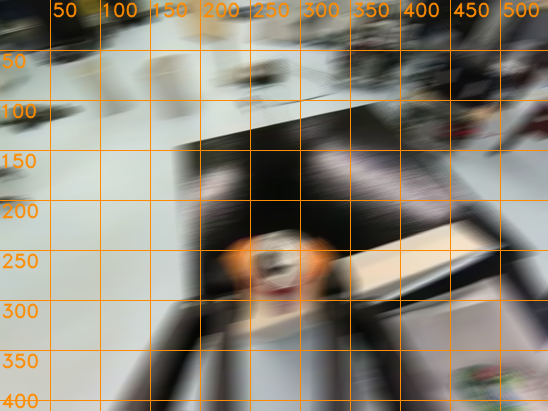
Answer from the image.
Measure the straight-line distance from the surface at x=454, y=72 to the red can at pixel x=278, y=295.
The red can at pixel x=278, y=295 lies at a distance from the surface at x=454, y=72 of about 160 centimetres.
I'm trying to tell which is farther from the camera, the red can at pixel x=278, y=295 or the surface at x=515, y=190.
When the red can at pixel x=278, y=295 and the surface at x=515, y=190 are compared by camera distance, the farther is the surface at x=515, y=190.
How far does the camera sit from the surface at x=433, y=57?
In this image, the depth of the surface at x=433, y=57 is roughly 243 centimetres.
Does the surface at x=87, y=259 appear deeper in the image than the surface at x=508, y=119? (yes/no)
no
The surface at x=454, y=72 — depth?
In this image, the depth of the surface at x=454, y=72 is roughly 111 centimetres.
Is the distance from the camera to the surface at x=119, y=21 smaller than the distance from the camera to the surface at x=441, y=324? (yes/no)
no
